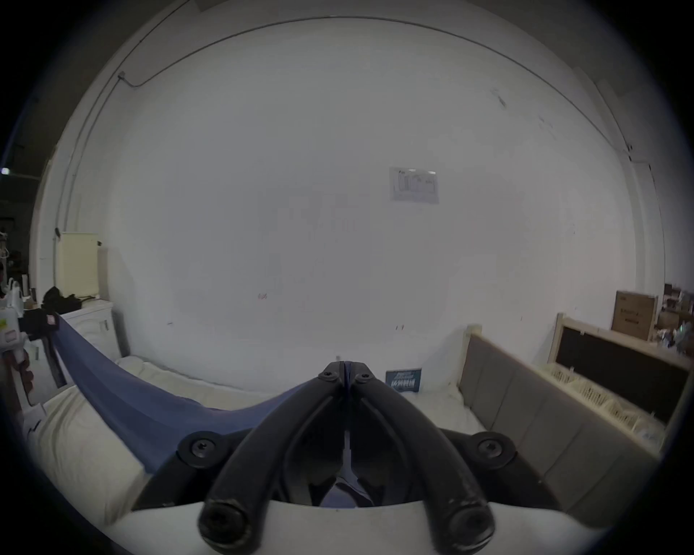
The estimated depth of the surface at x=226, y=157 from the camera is 0.795 metres.
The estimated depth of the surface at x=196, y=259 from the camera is 0.839 metres.
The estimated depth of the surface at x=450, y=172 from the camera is 0.824 metres.
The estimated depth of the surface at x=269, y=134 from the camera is 0.791 metres.
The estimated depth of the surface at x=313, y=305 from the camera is 0.861 metres.
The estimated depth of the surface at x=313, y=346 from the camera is 0.874 metres.
